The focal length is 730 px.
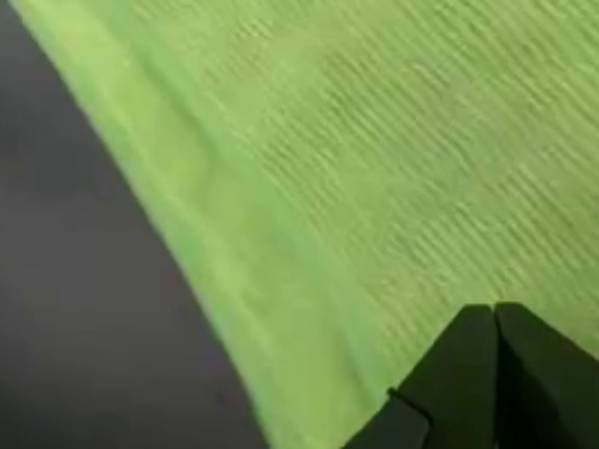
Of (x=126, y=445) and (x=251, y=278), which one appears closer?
(x=251, y=278)

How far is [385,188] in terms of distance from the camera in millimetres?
140

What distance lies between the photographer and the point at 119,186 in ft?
0.64

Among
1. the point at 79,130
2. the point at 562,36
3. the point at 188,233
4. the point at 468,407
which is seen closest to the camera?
the point at 468,407

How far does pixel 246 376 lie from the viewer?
0.16 metres

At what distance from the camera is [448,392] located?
7.3 centimetres

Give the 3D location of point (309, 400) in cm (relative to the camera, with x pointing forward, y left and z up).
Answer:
(14.5, -0.3, -3.5)

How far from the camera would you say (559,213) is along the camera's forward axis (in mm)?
120

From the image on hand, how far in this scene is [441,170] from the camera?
133 millimetres

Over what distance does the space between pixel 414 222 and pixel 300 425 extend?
0.153 ft

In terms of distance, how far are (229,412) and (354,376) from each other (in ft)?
0.14

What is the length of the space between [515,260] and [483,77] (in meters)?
0.03

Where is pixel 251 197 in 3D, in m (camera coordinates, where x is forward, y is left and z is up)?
(0.159, 0.010, 0.006)

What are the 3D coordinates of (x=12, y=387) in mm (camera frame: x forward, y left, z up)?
(216, 78, -45)

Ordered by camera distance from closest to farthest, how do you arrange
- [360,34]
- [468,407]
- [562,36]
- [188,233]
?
[468,407]
[562,36]
[360,34]
[188,233]

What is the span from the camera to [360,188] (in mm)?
143

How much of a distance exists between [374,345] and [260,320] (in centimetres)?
2.9

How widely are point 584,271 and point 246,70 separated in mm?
85

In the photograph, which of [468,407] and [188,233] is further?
[188,233]

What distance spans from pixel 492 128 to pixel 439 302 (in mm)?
34

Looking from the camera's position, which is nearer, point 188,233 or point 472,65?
point 472,65

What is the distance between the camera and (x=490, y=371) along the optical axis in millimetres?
78

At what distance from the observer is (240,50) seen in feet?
0.54
